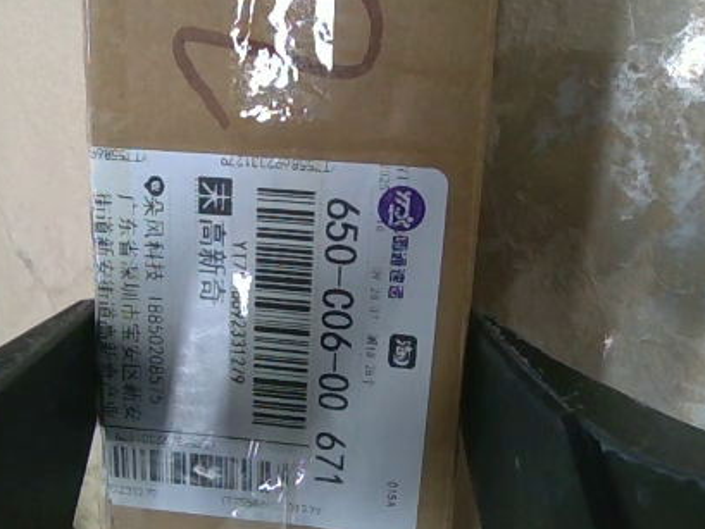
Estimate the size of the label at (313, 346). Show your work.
True size ≈ 6.2 cm
Edges: (98, 331), (432, 355)
Size in the image = √((432 - 98)² + (355 - 331)²) = 335 px
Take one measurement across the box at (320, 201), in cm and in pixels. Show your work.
True size ≈ 6.8 cm
Edges: (95, 201), (478, 201)
Size in the image = 478 - 95 = 383 px
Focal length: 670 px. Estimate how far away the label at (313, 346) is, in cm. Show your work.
Distance from the camera = focal length × true size / size in the image = 670 × 6.2 / 335 = 12.4 cm
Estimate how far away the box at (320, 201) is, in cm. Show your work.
Distance from the camera = focal length × true size / size in the image = 670 × 6.8 / 383 = 11.9 cm
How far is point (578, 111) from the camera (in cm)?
16.1
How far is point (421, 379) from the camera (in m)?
0.12
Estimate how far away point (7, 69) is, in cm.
30.6
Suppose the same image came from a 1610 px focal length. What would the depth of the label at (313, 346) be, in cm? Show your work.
Distance from the camera = focal length × true size / size in the image = 1610 × 6.2 / 335 = 29.8 cm
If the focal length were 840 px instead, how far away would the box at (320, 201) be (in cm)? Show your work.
Distance from the camera = focal length × true size / size in the image = 840 × 6.8 / 383 = 14.9 cm
